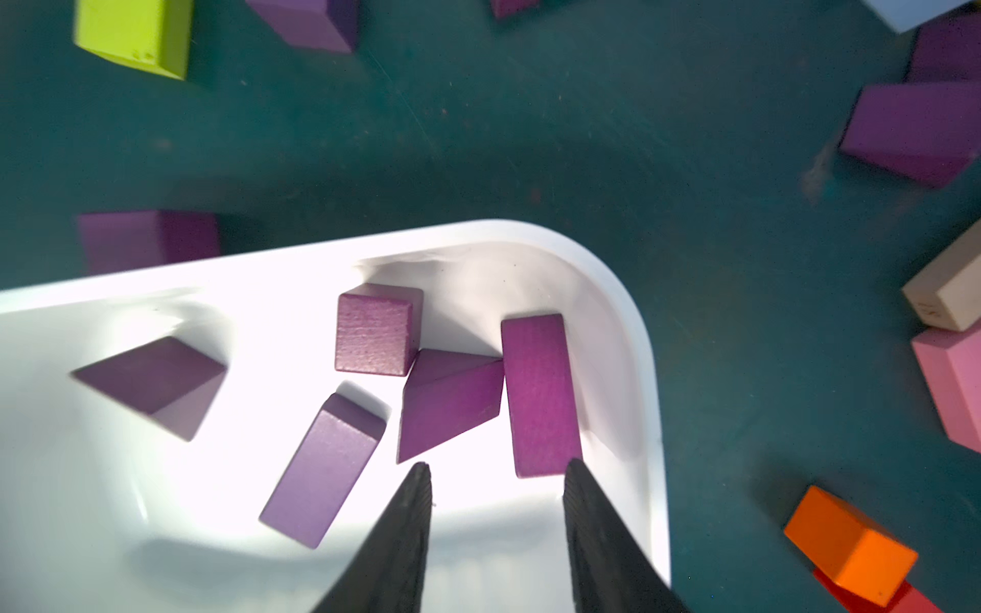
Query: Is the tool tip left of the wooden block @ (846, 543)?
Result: Yes.
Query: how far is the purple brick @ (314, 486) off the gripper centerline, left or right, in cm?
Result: left by 8.0
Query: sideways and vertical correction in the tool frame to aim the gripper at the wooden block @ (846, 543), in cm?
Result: right by 16.8 / down by 8.6
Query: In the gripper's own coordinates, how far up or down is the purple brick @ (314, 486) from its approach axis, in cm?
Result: down by 5.4
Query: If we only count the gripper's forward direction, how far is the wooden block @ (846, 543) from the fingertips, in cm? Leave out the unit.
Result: 3.5
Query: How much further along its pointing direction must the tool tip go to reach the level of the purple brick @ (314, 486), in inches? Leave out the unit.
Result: 1.5
